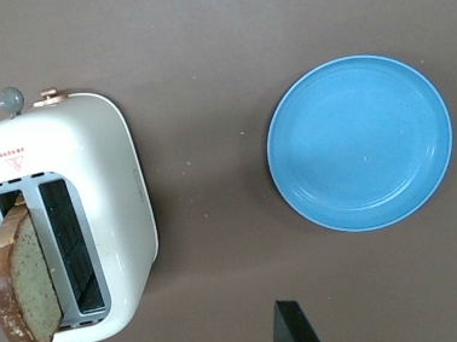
Tell me how the hand must move, in its own frame, to be at the blue plate located at column 360, row 134. Answer in m. Number only. Use signs: + is right and up and forward.
[0.230, 0.029, 0.371]
Across and up/down, how far is the toaster located at column 64, row 152 from where the TCP is pointing (m)? Number only. Count right and up as positive.
[-0.079, 0.024]
Do you know how far the fingertips are from the bread slice located at column 19, row 284 (m)? Number only.
0.234
